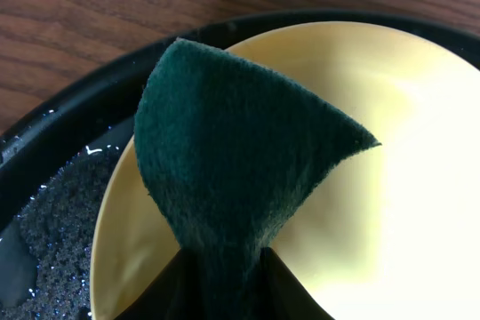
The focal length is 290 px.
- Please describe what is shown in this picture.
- A dark green piece of fabric is held between black gripper fingers above a pale yellow plate, which rests on a wet, dark tray-like surface on a wooden table.
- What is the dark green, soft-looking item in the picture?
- A piece of cloth
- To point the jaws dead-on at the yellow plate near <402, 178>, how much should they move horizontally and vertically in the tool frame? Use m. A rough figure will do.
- right: 0.08 meters and up: 0.01 meters
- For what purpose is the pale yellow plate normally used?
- It is normally used for serving food.
